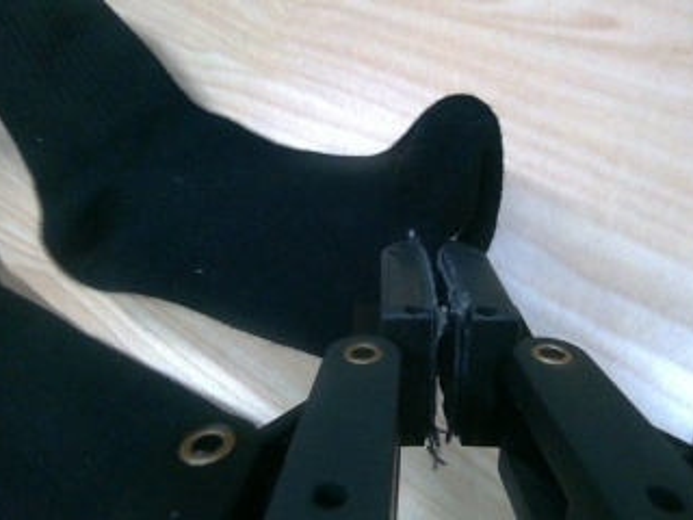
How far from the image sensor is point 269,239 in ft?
0.538

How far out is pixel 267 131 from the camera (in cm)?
19.9

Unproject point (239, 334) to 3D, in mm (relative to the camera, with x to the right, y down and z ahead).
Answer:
(-34, 24, 156)

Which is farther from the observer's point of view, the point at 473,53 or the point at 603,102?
the point at 473,53

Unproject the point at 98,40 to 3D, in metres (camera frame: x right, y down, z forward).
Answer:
(-0.103, -0.092, 0.204)

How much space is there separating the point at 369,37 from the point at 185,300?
139mm

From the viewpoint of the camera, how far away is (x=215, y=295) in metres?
0.160

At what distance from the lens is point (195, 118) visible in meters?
0.202

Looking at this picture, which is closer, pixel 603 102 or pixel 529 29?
pixel 603 102

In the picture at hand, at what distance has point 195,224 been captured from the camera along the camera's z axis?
0.172m

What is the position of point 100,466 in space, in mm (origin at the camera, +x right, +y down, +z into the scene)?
(-63, 54, 127)

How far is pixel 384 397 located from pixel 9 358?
0.159 m

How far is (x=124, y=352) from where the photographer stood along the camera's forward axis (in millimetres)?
165

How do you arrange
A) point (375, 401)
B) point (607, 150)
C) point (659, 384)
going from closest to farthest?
point (375, 401) → point (659, 384) → point (607, 150)

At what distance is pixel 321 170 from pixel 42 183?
117mm

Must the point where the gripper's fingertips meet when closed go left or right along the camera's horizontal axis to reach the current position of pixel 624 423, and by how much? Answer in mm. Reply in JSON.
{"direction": "right", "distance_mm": 16}

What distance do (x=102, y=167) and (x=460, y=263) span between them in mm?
161

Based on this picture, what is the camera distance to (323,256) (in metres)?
0.154

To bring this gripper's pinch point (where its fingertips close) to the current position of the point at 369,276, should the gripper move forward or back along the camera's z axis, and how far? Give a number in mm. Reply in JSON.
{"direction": "forward", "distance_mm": 33}

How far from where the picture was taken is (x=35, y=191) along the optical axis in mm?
210

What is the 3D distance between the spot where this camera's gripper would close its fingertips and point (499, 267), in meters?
0.049

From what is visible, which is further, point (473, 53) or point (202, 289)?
point (473, 53)

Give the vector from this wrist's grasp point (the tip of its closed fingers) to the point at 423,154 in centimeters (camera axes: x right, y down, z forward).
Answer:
(0.5, -3.7, 2.6)

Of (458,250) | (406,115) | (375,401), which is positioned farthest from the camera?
(406,115)

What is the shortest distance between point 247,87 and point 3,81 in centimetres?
9.6

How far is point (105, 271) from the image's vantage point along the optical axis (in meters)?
0.177
